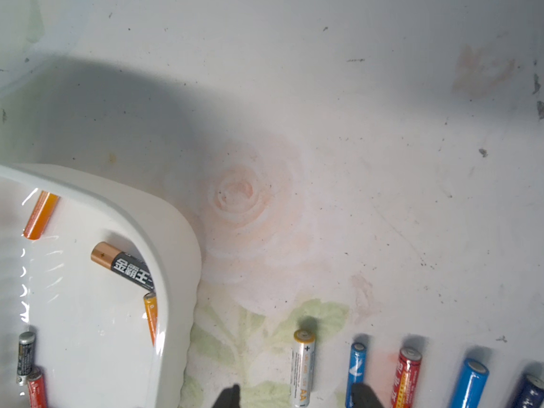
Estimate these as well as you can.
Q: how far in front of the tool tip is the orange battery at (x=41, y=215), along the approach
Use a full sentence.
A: Moving straight along its axis, the tool tip reaches the level of the orange battery at (x=41, y=215) after 139 mm.
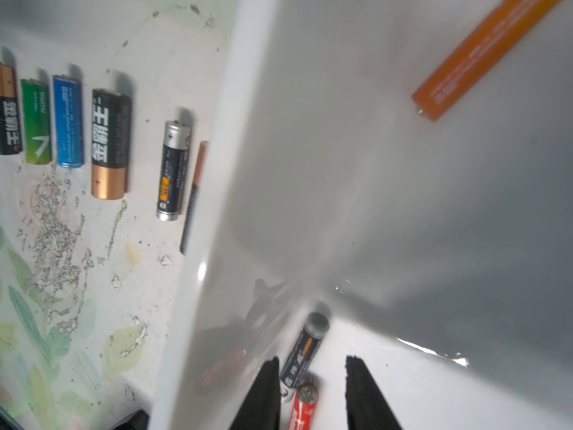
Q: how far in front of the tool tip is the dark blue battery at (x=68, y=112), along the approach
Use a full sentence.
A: Moving straight along its axis, the tool tip reaches the level of the dark blue battery at (x=68, y=112) after 91 mm.
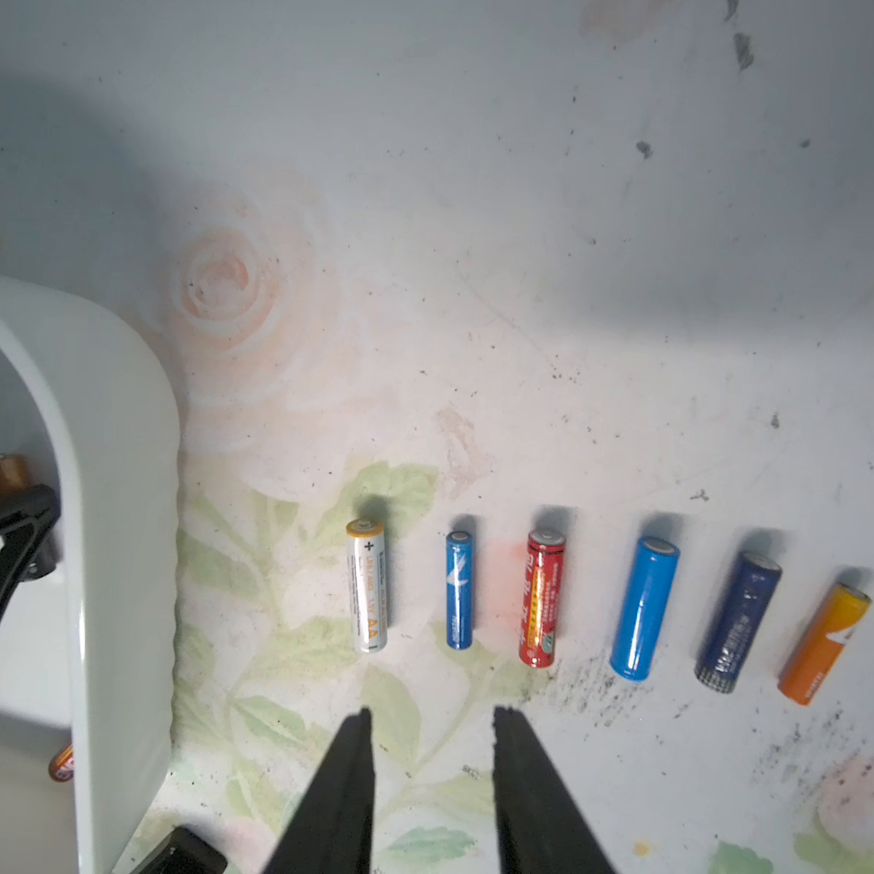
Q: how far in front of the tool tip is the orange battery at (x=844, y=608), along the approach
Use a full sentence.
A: Moving straight along its axis, the tool tip reaches the level of the orange battery at (x=844, y=608) after 66 mm.
